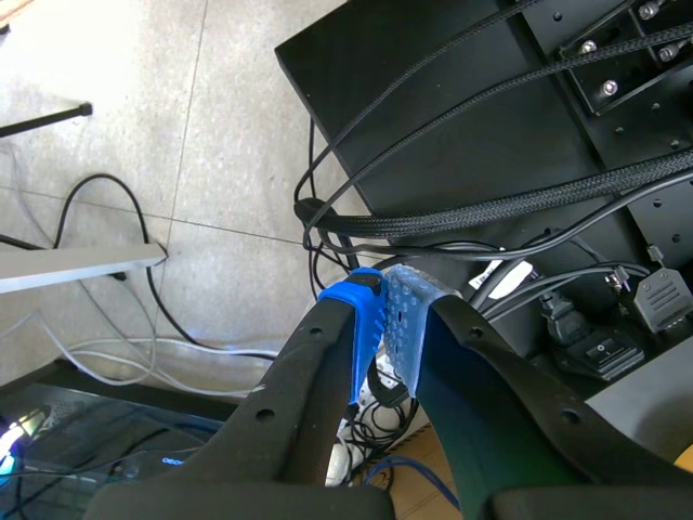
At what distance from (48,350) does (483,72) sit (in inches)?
37.44

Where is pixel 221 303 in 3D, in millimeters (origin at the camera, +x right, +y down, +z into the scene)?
(-256, 71, 847)

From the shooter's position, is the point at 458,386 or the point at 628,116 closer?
the point at 458,386

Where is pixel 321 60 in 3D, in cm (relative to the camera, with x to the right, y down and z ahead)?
(-2.1, -14.6, 29.8)

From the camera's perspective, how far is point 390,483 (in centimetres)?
76.6

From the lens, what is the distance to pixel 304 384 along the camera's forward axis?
0.07 metres

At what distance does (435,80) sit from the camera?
301mm

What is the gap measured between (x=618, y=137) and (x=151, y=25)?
81.7 cm

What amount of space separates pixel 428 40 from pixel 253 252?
60.5 centimetres

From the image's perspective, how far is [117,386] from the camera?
82.2cm

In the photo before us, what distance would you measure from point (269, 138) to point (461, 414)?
790mm

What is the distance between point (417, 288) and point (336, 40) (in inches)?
9.95

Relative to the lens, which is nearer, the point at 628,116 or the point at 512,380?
the point at 512,380

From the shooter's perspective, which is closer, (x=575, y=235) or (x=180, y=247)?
(x=575, y=235)

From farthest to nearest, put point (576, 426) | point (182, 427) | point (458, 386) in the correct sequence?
1. point (182, 427)
2. point (458, 386)
3. point (576, 426)

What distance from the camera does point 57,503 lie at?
0.80 m

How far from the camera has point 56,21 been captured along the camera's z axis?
0.78 metres

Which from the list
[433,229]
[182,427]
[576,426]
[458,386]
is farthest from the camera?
[182,427]

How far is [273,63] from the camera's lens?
78.9 centimetres

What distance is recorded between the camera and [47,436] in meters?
0.78

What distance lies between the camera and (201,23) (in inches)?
30.68

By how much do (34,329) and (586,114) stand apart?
1003 mm

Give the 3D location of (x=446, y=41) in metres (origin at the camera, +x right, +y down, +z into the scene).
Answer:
(0.066, -0.155, 0.290)
